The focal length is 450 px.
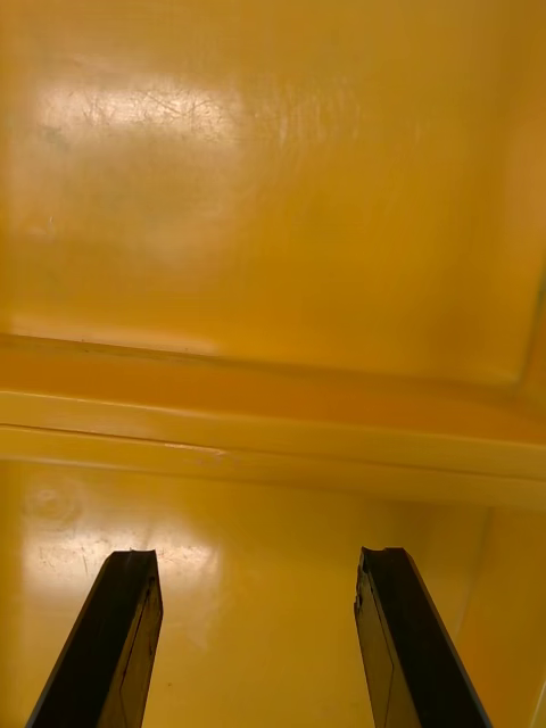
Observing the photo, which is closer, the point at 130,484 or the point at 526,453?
the point at 526,453

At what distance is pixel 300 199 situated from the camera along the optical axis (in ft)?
0.710

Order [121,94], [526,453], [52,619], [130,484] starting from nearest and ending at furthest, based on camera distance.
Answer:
[526,453] → [121,94] → [130,484] → [52,619]

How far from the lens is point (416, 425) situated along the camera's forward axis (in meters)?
0.180

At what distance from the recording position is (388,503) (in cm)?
25.4

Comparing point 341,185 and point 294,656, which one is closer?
point 341,185

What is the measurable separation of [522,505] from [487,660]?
12.5 cm

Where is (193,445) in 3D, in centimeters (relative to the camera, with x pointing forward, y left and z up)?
(17.8, 2.7, -3.7)

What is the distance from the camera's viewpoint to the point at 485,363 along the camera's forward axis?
23.4 cm

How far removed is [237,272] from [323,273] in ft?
0.142

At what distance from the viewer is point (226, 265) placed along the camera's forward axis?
0.224 m

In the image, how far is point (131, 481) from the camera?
9.94 inches

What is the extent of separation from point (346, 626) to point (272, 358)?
0.176 meters

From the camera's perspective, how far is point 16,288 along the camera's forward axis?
0.228m

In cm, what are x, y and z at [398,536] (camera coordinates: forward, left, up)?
(25.9, -7.9, -10.7)

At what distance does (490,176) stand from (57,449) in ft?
0.759

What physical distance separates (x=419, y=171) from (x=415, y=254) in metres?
0.039

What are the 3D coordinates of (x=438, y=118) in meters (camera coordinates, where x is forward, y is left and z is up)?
(0.207, -0.083, 0.110)

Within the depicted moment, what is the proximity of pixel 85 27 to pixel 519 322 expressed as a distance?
251mm

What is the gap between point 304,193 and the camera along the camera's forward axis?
0.708 feet

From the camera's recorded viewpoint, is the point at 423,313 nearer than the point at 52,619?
Yes

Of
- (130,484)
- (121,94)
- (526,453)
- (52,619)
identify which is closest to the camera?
(526,453)

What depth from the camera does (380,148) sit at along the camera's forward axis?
8.29 inches
